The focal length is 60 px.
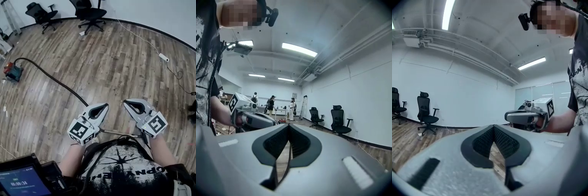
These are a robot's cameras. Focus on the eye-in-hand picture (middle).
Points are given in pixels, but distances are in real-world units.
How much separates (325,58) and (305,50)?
123.8 cm

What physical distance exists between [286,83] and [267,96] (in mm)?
2074

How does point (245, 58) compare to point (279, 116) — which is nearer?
point (245, 58)

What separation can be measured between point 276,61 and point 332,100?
3.630 metres

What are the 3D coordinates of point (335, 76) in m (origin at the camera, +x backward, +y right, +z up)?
(-2.223, 1.895, 0.930)

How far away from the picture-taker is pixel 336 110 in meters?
1.796

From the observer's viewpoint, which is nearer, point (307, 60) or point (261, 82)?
point (307, 60)

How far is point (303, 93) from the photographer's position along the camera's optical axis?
530.2 cm

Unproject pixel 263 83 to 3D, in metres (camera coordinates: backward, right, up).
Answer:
(-4.685, -2.683, 1.319)

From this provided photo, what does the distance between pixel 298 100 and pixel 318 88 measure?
2.492 m

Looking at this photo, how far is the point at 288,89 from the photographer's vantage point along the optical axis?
5.298m

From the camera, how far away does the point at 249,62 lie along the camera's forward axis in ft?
8.506

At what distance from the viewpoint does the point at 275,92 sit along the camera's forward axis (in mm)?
4955

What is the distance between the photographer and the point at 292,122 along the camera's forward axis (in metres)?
3.520

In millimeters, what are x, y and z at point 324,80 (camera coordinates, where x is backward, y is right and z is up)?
(-2950, 1664, 923)

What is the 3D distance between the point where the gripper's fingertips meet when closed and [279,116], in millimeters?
4781

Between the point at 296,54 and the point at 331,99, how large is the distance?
2.764m

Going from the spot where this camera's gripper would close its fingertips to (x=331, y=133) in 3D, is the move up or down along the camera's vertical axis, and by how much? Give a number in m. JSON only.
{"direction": "down", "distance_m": 1.399}

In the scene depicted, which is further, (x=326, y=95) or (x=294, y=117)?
(x=294, y=117)

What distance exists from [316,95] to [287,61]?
2.729 m

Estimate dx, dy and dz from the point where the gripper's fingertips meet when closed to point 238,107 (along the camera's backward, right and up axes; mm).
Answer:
(-47, -181, 13)

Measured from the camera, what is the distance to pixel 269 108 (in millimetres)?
3038

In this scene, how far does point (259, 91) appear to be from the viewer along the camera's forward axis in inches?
178.31

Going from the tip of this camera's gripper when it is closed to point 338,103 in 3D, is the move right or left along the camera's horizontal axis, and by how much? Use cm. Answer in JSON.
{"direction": "right", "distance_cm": 183.5}

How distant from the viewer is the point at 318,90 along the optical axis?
3.344 metres
